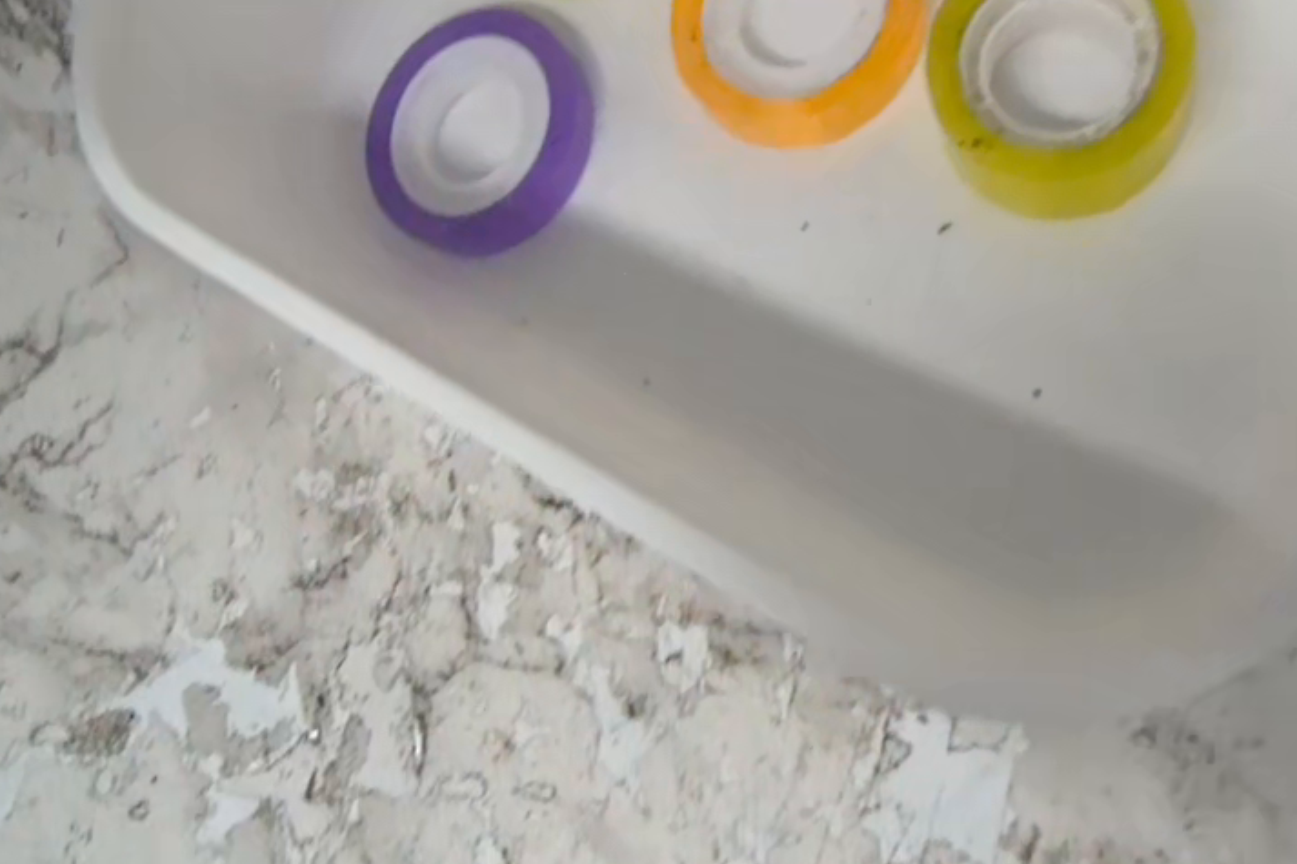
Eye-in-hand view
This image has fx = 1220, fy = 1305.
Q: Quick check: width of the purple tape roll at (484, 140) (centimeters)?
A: I'd estimate 5.3 cm.
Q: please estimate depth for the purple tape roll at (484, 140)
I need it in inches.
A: I'd say 10.9 in.
